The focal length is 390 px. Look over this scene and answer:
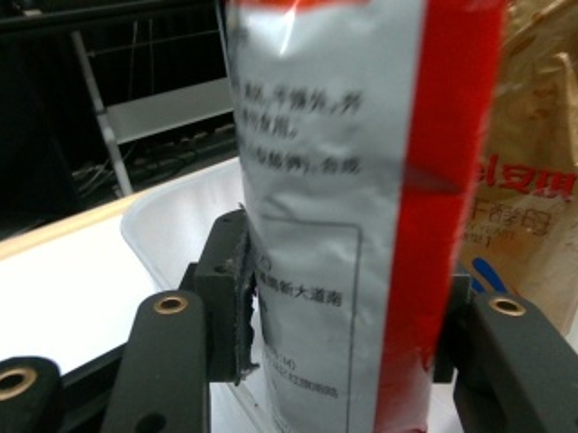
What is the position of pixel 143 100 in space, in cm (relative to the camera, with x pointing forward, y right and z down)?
(149.7, -56.2, -45.0)

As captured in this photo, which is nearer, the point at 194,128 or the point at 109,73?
the point at 109,73

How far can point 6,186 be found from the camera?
51.18 inches

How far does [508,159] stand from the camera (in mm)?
133

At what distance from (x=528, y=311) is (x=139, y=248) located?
127mm

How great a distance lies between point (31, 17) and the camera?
2.540ft

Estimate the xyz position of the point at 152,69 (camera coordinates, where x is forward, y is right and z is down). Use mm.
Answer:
(1618, -570, -614)

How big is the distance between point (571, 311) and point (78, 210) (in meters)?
1.43

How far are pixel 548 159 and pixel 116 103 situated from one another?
1699 millimetres

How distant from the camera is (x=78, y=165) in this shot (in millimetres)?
1780

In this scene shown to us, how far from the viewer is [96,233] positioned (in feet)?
0.98

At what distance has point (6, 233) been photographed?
1.43 m

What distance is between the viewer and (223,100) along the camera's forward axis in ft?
5.56

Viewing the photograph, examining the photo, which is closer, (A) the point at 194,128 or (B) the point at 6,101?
(B) the point at 6,101

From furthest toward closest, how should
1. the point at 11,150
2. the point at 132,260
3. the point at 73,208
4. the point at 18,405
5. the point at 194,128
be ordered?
the point at 194,128
the point at 73,208
the point at 11,150
the point at 132,260
the point at 18,405

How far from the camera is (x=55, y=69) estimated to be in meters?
1.34

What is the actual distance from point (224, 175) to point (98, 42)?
149.6 cm

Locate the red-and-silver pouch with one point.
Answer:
[349,224]
